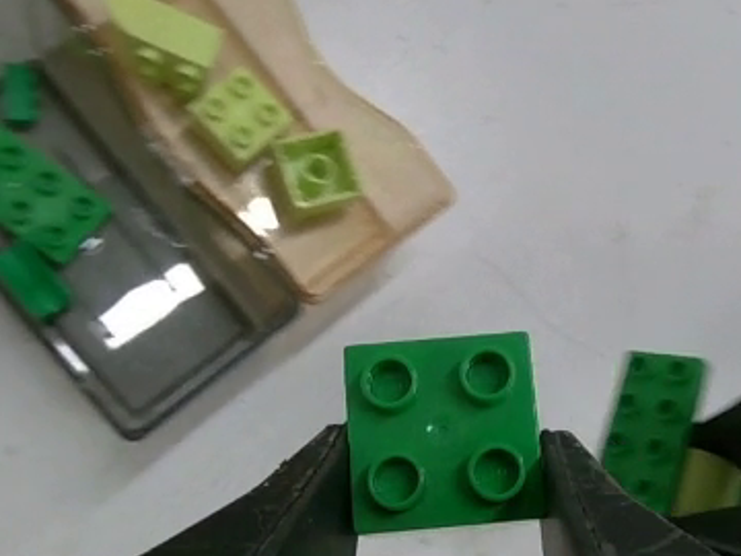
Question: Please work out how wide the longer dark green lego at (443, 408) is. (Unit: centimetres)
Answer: 3.0 cm

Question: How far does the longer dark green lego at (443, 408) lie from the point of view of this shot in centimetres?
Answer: 13.1 cm

